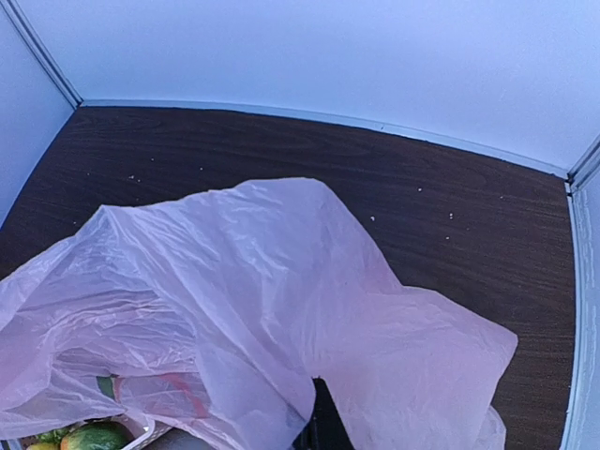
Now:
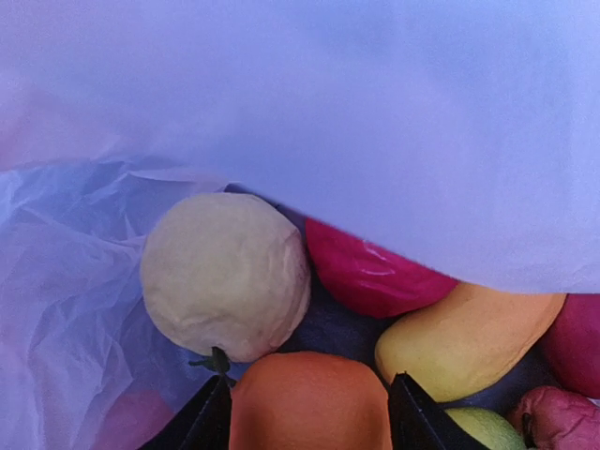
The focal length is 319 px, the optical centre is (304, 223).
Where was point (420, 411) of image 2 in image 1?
on the gripper
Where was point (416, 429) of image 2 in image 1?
on the gripper
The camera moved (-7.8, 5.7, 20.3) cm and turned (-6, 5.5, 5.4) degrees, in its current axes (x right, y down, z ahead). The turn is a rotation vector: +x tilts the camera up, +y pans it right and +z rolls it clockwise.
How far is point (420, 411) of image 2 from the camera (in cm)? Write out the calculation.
In image 1: it moves with the camera, so can't triangulate
Depth by eye ≈ 6.6 cm
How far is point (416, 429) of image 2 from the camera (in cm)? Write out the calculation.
In image 1: it moves with the camera, so can't triangulate
Depth by eye ≈ 6.5 cm
